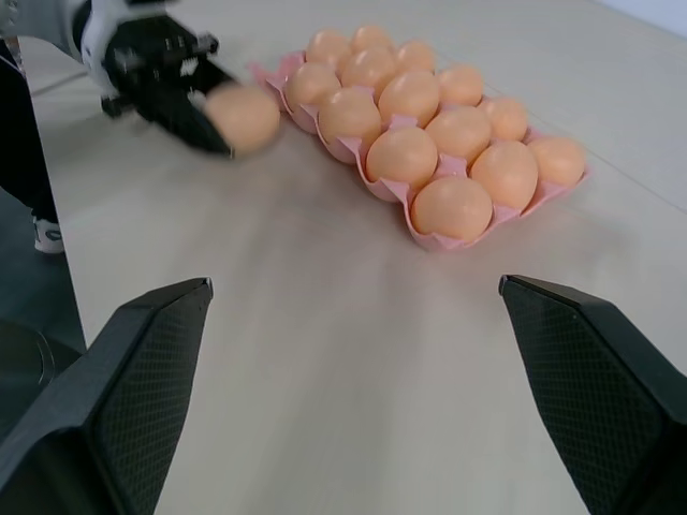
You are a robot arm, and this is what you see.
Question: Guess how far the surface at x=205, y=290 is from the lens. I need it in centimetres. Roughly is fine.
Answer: About 10 cm

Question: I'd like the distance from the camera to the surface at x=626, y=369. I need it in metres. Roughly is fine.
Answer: About 0.06 m

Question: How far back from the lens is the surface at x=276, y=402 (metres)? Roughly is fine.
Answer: About 0.19 m

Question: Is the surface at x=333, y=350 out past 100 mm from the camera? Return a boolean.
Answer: True

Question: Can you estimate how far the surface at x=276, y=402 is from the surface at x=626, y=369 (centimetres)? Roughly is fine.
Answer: About 15 cm

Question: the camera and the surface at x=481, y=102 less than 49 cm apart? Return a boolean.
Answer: True

